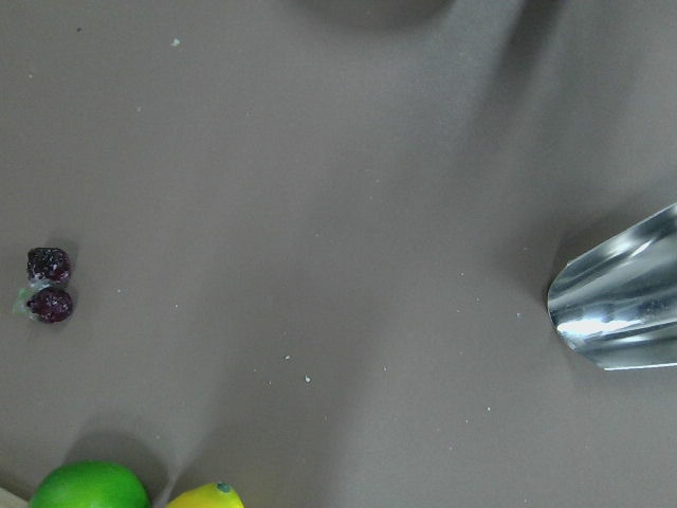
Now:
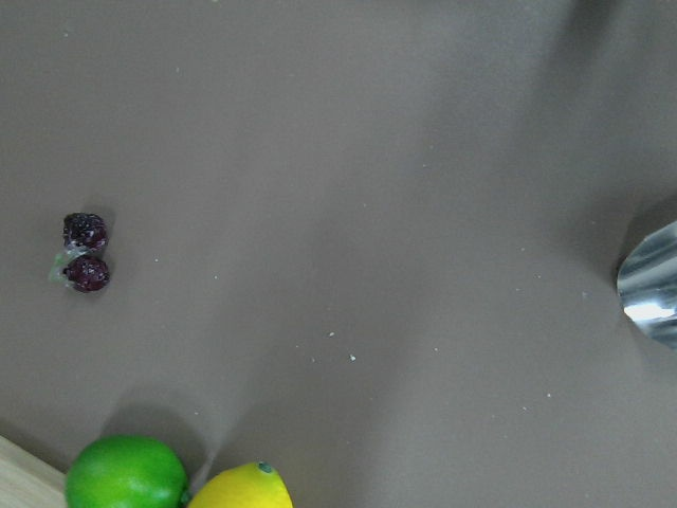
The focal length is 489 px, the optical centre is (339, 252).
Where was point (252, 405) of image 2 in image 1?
[212, 428]
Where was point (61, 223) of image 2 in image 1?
[25, 258]
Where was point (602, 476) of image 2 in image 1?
[539, 483]
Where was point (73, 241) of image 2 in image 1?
[37, 275]
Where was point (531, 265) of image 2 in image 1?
[470, 288]
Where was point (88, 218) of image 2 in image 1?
[51, 252]
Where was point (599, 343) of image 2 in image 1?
[533, 359]
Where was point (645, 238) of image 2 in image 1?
[569, 263]
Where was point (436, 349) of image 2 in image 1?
[385, 369]
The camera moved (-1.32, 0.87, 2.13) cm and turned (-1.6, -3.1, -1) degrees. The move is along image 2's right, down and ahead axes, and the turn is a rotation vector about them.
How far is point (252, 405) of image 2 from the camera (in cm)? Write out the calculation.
In image 1: (212, 428)
Lens distortion: small
With the camera's turn undone = (212, 428) rotated by (1.6, 3.1, 1) degrees = (238, 409)
Disparity in x = 238 - 252 = -14 px
Pixels from centre = 238 - 339 = -101 px
Depth = (focal length * move right - pixels from centre * move ahead) / disparity = (489 * (-1.32) - (-101) * 2.13) / (-14) = (-645.48 - (-215.13)) / (-14) = -430.35 / (-14) = 30.7 cm
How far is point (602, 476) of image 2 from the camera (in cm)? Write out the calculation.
In image 1: (539, 483)
Lens distortion: small
With the camera's turn undone = (539, 483) rotated by (1.6, 3.1, 1) degrees = (564, 475)
Disparity in x = 564 - 602 = -38 px
Pixels from centre = 564 - 339 = 225 px
Depth = (focal length * move right - pixels from centre * move ahead) / disparity = (489 * (-1.32) - 225 * 2.13) / (-38) = (-645.48 - 479.25) / (-38) = -1124.73 / (-38) = 29.6 cm
